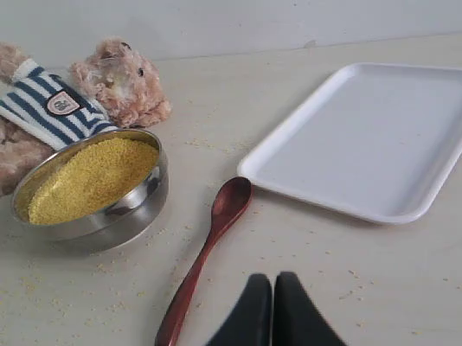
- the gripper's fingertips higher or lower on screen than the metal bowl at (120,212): lower
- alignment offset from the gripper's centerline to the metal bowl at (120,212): left: 124 mm, down: 69 mm
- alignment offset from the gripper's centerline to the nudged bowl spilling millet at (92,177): left: 177 mm, down: 66 mm
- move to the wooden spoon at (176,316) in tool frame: left: 70 mm, down: 126 mm, forward: 162 mm
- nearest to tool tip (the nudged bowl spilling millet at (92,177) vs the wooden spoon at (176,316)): the wooden spoon
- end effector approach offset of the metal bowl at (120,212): 224 mm
